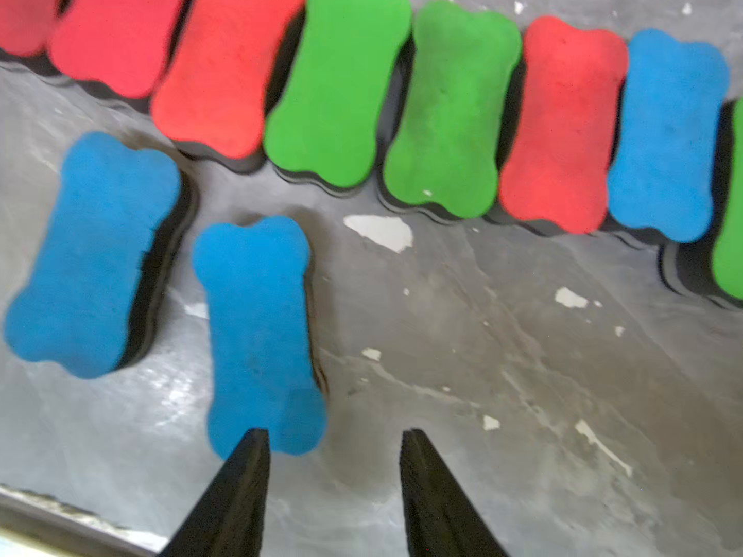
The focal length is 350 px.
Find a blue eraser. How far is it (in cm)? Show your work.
Pixel: (659, 176)
Endpoints: (655, 228), (684, 42)
Size in the image = √((684 - 655)² + (228 - 42)²) = 188 px
True size ≈ 6.7 cm
Distance = focal length · true size / size in the image = 350 · 6.7 / 188 = 12.5 cm
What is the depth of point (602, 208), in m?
0.12
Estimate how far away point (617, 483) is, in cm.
13.1
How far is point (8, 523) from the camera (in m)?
0.12
